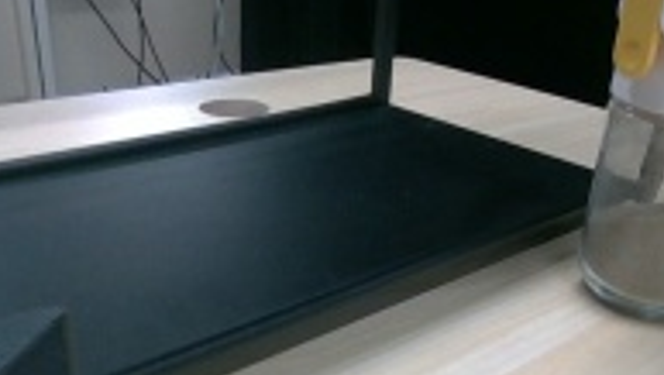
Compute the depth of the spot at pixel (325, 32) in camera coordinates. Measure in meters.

1.707

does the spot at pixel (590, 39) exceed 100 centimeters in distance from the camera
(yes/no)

yes

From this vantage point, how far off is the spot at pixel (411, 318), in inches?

10.6

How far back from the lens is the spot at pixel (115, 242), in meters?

0.296

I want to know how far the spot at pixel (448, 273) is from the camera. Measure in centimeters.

29.9

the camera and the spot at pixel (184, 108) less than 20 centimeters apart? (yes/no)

no

